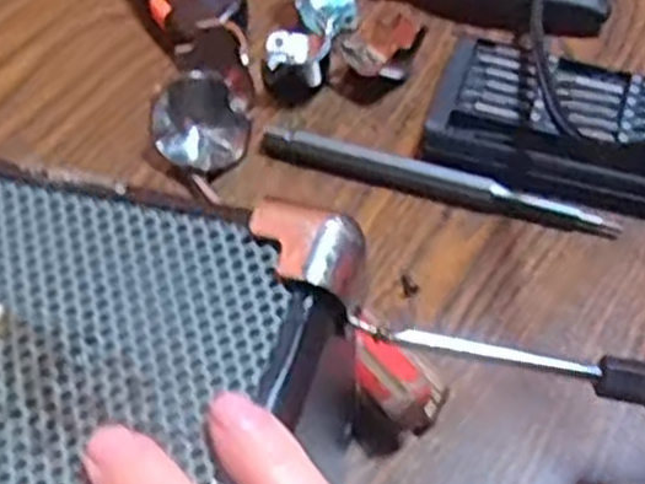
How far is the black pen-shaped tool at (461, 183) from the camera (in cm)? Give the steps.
Edges: (262, 138), (620, 229)
Real size parallel to the image plane ≈ 13.9 cm
Size in pixels = √((620 - 262)² + (229 - 138)²) = 369 px
Focal length ≈ 960 px
Distance from the camera = focal length · real size / size in pixels = 960 · 13.9 / 369 = 36.2 cm
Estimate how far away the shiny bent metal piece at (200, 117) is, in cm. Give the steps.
Edges: (201, 71), (202, 176)
Real size parallel to the image plane ≈ 3.9 cm
Size in pixels = √((202 - 201)² + (176 - 71)²) = 105 px
Distance from the camera = focal length · real size / size in pixels = 960 · 3.9 / 105 = 35.7 cm
